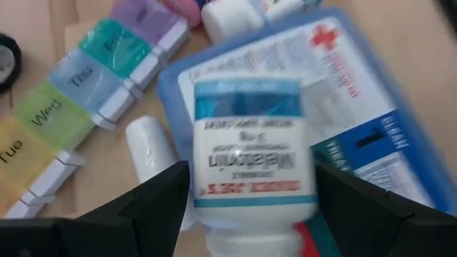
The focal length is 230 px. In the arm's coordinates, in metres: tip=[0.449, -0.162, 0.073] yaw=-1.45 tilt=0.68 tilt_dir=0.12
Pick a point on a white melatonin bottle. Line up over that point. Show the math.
White melatonin bottle: pixel (250, 153)
Going straight down, the gripper lands at: (251, 171)
Offset right in the picture ≈ -0.003 m
Offset up in the picture ≈ 0.002 m
Picture right, in the arm's axes = (cos(yaw), sin(yaw)) = (cos(-1.45), sin(-1.45)) = (0.121, -0.993)
Picture up, in the arm's axes = (-sin(yaw), cos(yaw)) = (0.993, 0.121)
Move = offset right × picture right + offset up × picture up = -0.003 × (0.121, -0.993) + 0.002 × (0.993, 0.121) = (0.002, 0.003) m
New position = tip + move = (0.449, -0.162) + (0.002, 0.003) = (0.451, -0.159) m
Distance to move = √(0.002² + 0.003²) = 0.004 m
Lined up before the move (within 0.02 m)? 0.004 < 0.02, so yes
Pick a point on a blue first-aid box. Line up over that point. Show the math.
Blue first-aid box: pixel (371, 121)
Going straight down, the gripper lands at: (251, 171)
Offset right in the picture ≈ 0.070 m
Offset up in the picture ≈ 0.030 m
Picture right, in the arm's axes = (cos(yaw), sin(yaw)) = (cos(-1.45), sin(-1.45)) = (0.121, -0.993)
Picture up, in the arm's axes = (-sin(yaw), cos(yaw)) = (0.993, 0.121)
Move = offset right × picture right + offset up × picture up = 0.070 × (0.121, -0.993) + 0.030 × (0.993, 0.121) = (0.038, -0.066) m
New position = tip + move = (0.449, -0.162) + (0.038, -0.066) = (0.487, -0.228) m
Distance to move = √(0.038² + (-0.066)²) = 0.076 m
Lined up before the move (within 0.02 m)? 0.076 ≥ 0.02, so no
